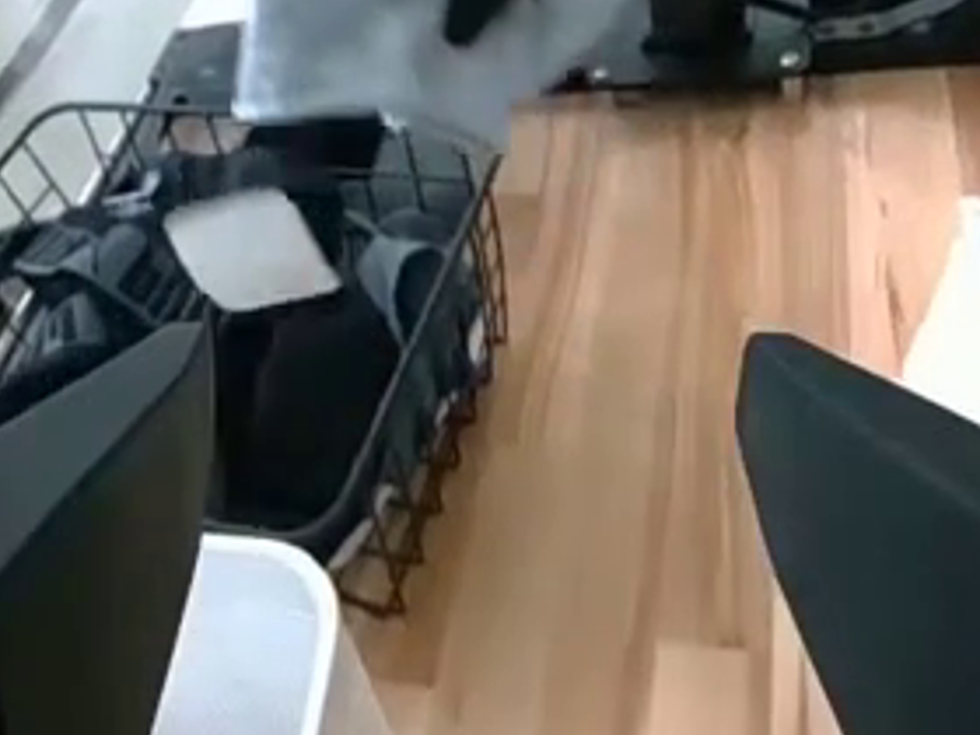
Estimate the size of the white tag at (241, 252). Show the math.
Physical size ≈ 6.0 cm
Opposite edges: (184, 265), (314, 236)
Size in the image = √((314 - 184)² + (265 - 236)²) = 133 px
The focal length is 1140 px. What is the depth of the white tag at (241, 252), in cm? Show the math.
Depth = focal length × physical size / size in the image = 1140 × 6.0 / 133 = 51.4 cm
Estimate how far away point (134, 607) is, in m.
0.082
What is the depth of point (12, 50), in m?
2.801
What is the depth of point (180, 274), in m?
0.492
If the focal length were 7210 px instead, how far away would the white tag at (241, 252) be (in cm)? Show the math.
Depth = focal length × physical size / size in the image = 7210 × 6.0 / 133 = 325.3 cm
